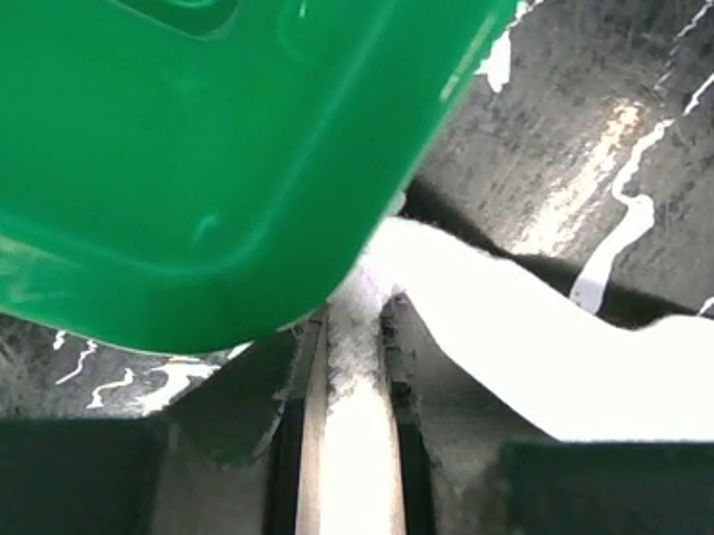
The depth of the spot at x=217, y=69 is 10.9 cm.
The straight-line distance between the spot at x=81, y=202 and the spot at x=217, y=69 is 4.2 cm.
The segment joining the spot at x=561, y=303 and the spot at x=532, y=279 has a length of 1.0 cm.
